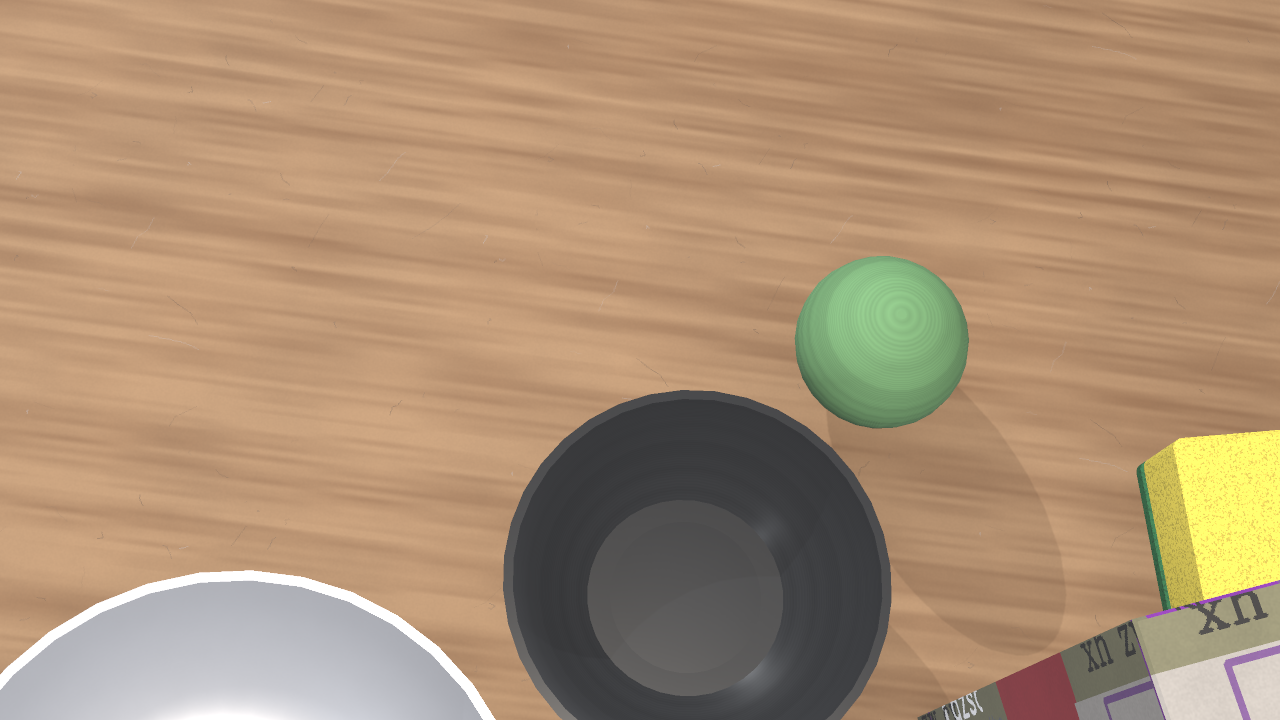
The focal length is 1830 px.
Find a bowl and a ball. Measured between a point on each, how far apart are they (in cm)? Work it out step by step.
Bowl: pixel (696, 567), depth ≈ 59.7 cm
Ball: pixel (881, 342), depth ≈ 57.3 cm
Offset in the image plane ≈ 9.3 cm
Depth offset = 59.7 − 57.3 = 2.4 cm
Total distance = √(offset in the image plane² + depth offset²) = √(9.3² + 2.4²) = 9.6 cm
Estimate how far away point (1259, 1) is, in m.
0.689
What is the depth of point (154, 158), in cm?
62.4
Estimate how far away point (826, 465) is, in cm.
58.1
